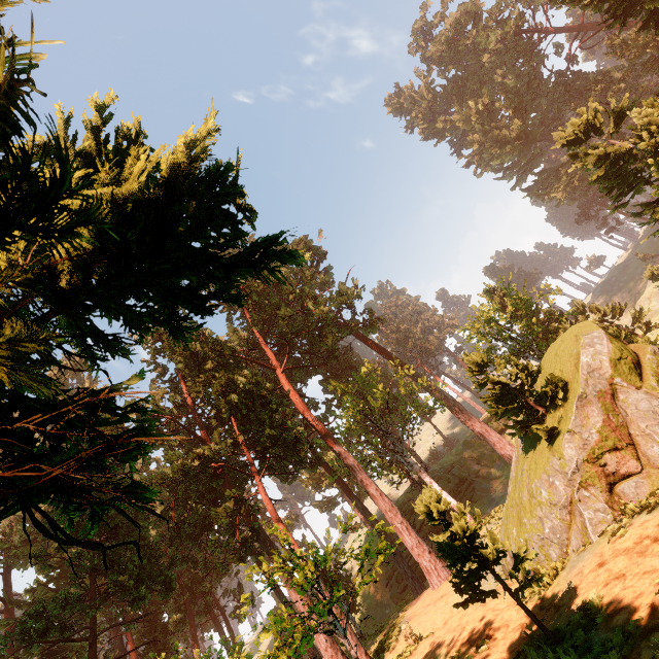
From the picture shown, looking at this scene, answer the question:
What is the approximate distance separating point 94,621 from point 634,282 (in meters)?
87.2

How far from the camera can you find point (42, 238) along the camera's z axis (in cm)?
139

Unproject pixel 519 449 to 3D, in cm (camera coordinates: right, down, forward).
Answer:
(852, 538, 1478)

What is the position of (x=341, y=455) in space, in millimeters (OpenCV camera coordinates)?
(894, 9522, 24875)

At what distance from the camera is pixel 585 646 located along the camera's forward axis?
18.5ft

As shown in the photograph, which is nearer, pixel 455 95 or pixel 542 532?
pixel 542 532

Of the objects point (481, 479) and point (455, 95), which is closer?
point (481, 479)

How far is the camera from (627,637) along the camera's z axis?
16.0ft

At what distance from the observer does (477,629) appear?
10438 millimetres

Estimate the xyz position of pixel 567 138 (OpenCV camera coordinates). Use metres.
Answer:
(14.85, -11.90, 20.53)

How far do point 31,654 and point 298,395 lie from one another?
45.0 meters

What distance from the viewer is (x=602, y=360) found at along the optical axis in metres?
11.2

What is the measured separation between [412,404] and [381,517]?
22.8 meters

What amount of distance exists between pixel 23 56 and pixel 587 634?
32.6 ft

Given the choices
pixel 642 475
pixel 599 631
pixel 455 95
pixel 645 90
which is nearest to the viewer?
pixel 599 631

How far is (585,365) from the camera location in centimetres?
1134

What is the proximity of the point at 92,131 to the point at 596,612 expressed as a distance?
36.9 feet

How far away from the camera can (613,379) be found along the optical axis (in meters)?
10.8

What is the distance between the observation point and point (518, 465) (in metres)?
14.0

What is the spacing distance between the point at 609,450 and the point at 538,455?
243cm

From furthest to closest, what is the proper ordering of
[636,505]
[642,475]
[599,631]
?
[642,475] > [636,505] > [599,631]

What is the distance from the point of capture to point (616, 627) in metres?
5.37
